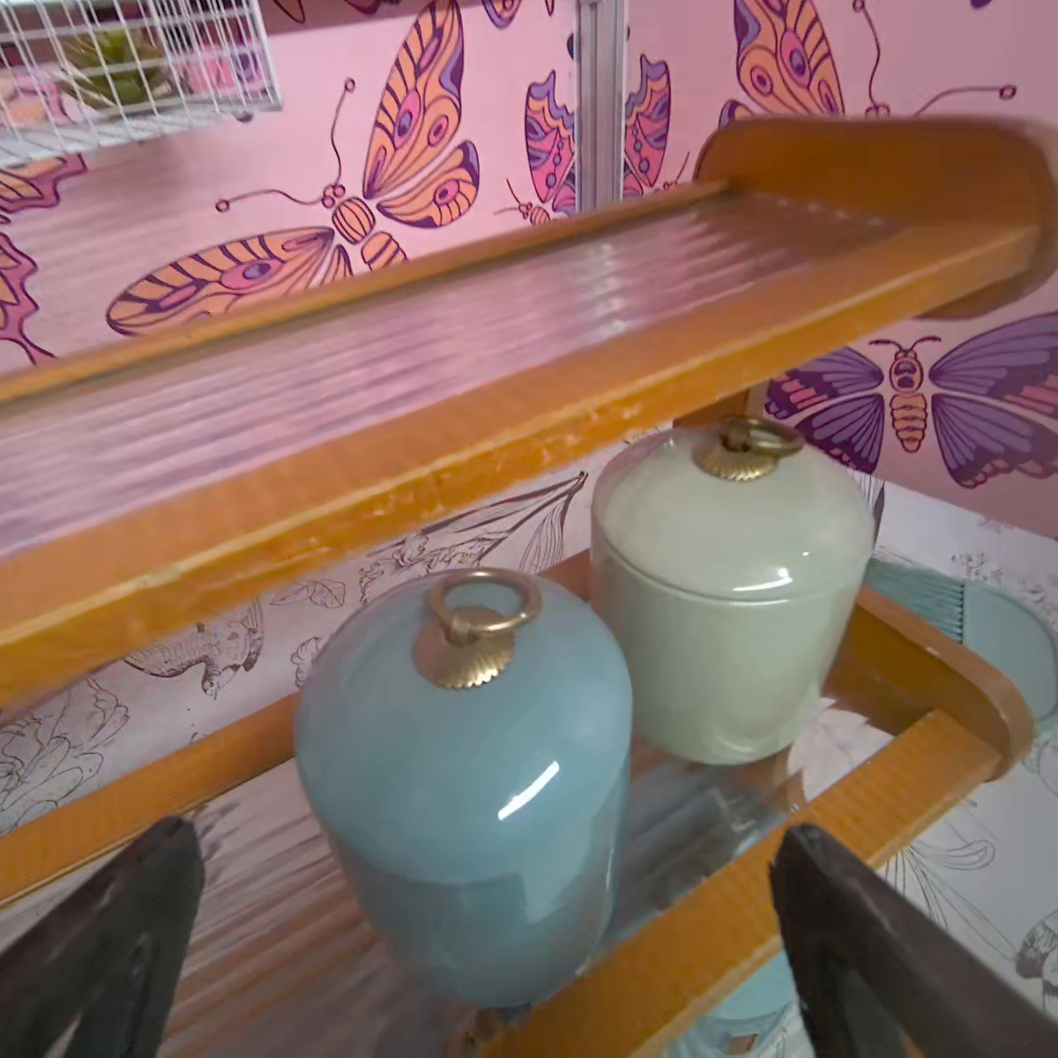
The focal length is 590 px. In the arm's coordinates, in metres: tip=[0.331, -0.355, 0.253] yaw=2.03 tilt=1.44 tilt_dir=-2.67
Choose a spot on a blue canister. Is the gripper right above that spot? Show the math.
Blue canister: at (468, 778)
Going straight down, the gripper lands at: (529, 1046)
Gap right in the image ≈ -0.006 m
Gap up in the image ≈ 0.017 m
Image right, in the arm's axes = (cos(yaw), sin(yaw)) = (cos(2.03), sin(2.03)) = (-0.443, 0.896)
Image up, in the arm's axes = (-sin(yaw), cos(yaw)) = (-0.896, -0.443)
Move = gap right × image right + gap up × image up = -0.006 × (-0.443, 0.896) + 0.017 × (-0.896, -0.443) = (-0.013, -0.013) m
Target = tip + move = (0.331, -0.355) + (-0.013, -0.013) = (0.318, -0.368) m
Distance to move = √((-0.013)² + (-0.013)²) = 0.018 m
Lined up (within 0.02 m)? 0.018 < 0.02, so yes
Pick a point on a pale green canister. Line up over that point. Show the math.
Pale green canister: at (726, 631)
Going straight down, the gripper lands at: (529, 1046)
Gap right in the image ≈ 0.059 m
Gap up in the image ≈ 0.061 m
Image right, in the arm's axes = (cos(yaw), sin(yaw)) = (cos(2.03), sin(2.03)) = (-0.443, 0.896)
Image up, in the arm's axes = (-sin(yaw), cos(yaw)) = (-0.896, -0.443)
Move = gap right × image right + gap up × image up = 0.059 × (-0.443, 0.896) + 0.061 × (-0.896, -0.443) = (-0.081, 0.026) m
Target = tip + move = (0.331, -0.355) + (-0.081, 0.026) = (0.250, -0.329) m
Distance to move = √((-0.081)² + 0.026²) = 0.085 m
Lined up already (within 0.02 m)? 0.085 ≥ 0.02, so no
